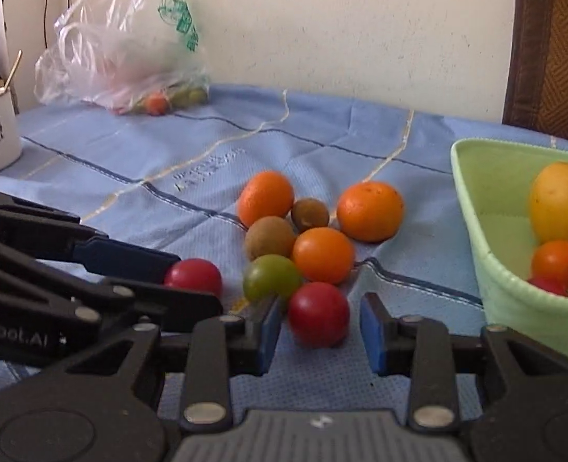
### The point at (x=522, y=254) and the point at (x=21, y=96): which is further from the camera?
the point at (x=21, y=96)

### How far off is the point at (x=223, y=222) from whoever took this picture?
roughly 25.8 cm

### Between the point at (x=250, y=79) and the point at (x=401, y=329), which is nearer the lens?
the point at (x=401, y=329)

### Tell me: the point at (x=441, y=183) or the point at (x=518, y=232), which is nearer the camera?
the point at (x=518, y=232)

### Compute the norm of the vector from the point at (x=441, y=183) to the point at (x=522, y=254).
roughly 10.4 cm

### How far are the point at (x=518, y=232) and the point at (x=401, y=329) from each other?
roughly 18.3 cm

